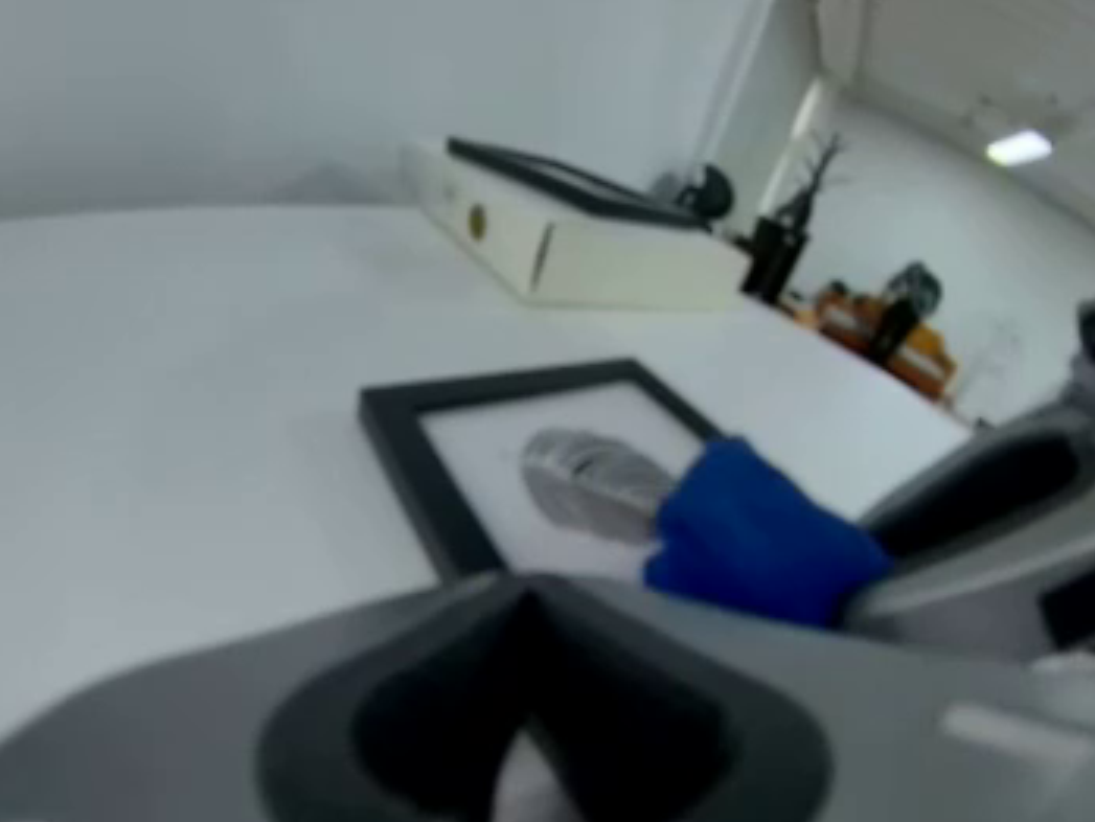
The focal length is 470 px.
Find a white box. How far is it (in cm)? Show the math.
Location: (550, 249)
Endpoints: (545, 303), (577, 207)
Apparent size = √((577 − 545)² + (303 − 207)²) = 101 px
True size ≈ 6.5 cm
Distance from the camera = focal length × true size ÷ apparent size = 470 × 6.5 ÷ 101 = 30.2 cm
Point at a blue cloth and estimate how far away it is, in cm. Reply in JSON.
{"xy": [751, 544], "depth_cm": 11.0}
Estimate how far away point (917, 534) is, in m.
0.116
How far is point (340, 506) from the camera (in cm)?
13.6
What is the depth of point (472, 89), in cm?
59.8
